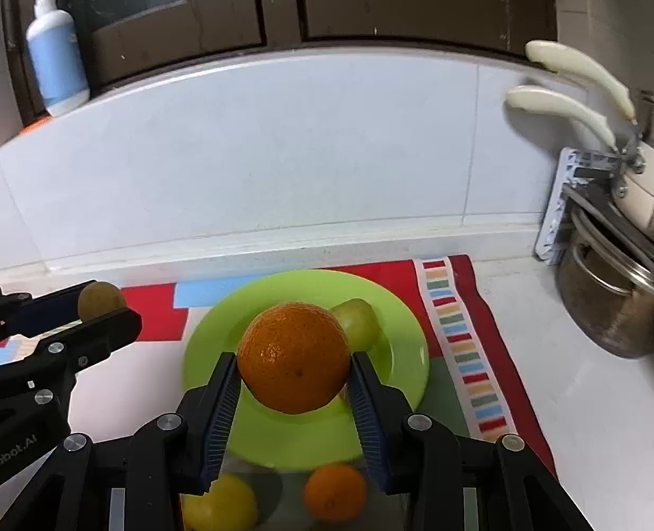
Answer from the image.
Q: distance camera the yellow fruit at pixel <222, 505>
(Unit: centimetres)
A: 15.3 cm.
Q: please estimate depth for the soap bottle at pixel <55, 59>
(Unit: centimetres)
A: 20.9 cm.
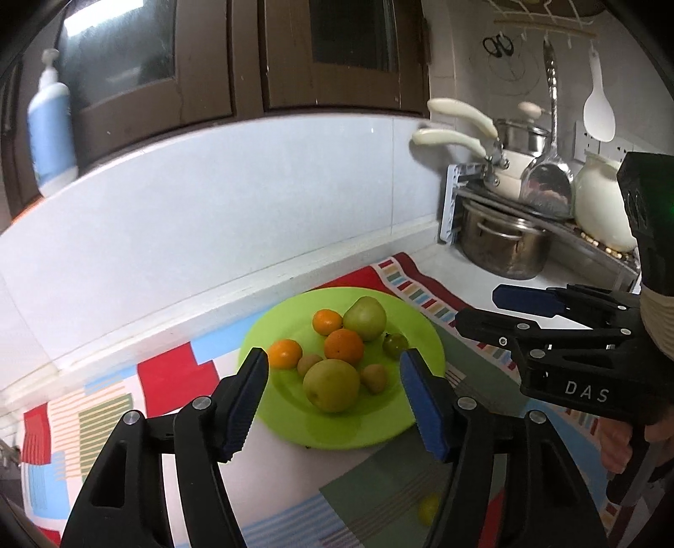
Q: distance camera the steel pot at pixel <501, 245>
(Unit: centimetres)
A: 36.7 cm.
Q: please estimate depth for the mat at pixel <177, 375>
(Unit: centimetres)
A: 25.4 cm.
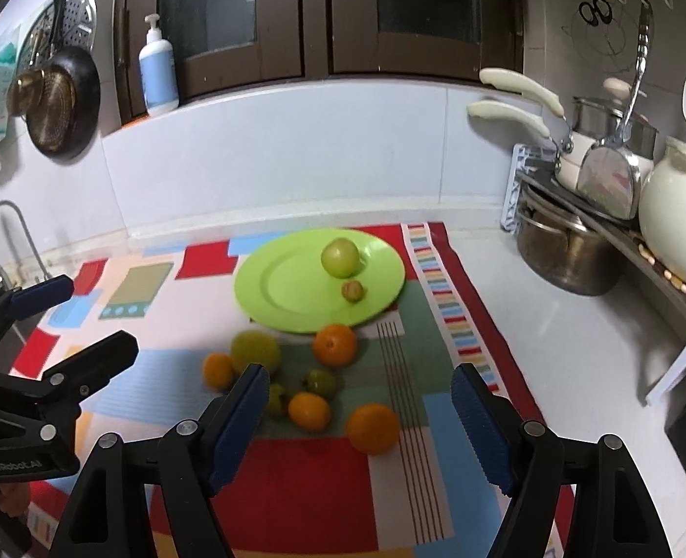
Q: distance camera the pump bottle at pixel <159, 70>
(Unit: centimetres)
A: 32.6 cm.
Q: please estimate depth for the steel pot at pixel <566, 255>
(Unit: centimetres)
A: 32.9 cm.
